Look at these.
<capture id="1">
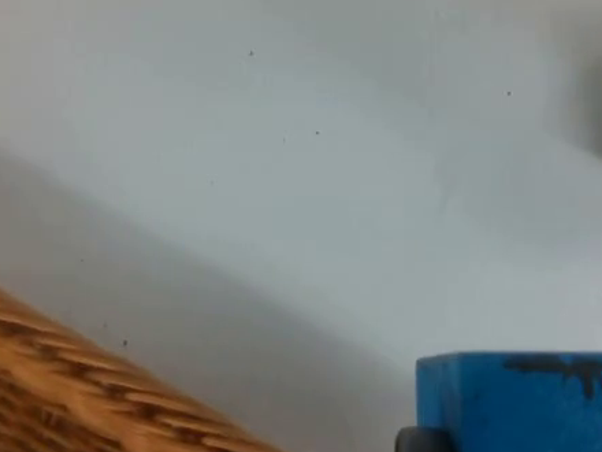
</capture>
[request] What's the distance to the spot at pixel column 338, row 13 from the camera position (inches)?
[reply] 12.8
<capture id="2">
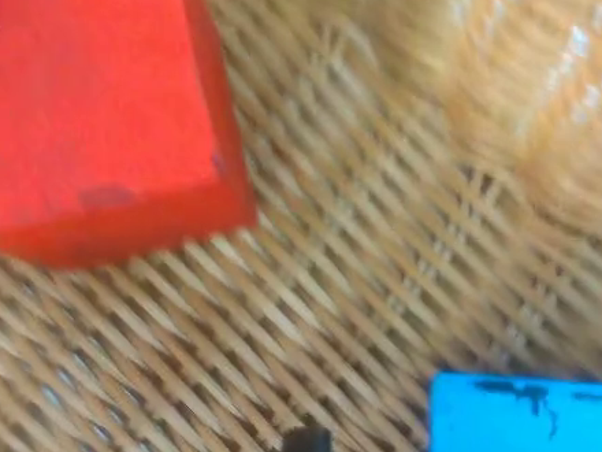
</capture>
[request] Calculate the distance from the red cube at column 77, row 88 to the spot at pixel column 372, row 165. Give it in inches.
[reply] 2.9
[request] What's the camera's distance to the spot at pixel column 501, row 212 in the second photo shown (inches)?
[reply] 7.4
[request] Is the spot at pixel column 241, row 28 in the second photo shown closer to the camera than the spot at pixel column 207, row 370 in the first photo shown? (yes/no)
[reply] Yes
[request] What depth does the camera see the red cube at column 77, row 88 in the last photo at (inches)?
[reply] 5.9
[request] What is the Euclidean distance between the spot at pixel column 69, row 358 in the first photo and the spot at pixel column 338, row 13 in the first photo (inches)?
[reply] 6.5
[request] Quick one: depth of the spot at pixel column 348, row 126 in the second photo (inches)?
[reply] 7.7
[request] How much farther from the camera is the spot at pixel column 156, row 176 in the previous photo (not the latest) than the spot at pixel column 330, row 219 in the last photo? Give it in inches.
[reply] 5.0
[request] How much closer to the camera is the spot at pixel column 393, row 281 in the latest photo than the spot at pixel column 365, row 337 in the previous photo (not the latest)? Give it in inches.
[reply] 4.3
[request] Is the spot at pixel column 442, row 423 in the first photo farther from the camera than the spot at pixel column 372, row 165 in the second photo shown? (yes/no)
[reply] No
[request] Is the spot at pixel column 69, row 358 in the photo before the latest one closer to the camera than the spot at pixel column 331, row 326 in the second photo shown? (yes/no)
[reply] No
